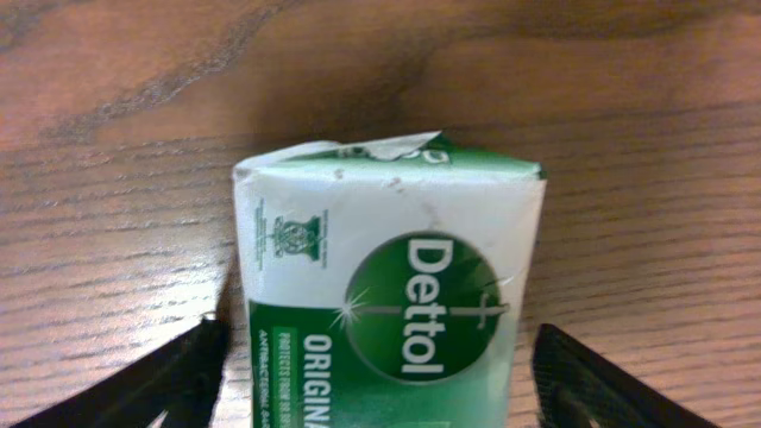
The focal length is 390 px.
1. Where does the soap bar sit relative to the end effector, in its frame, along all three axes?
Right by 4 millimeters, up by 32 millimeters and back by 17 millimeters
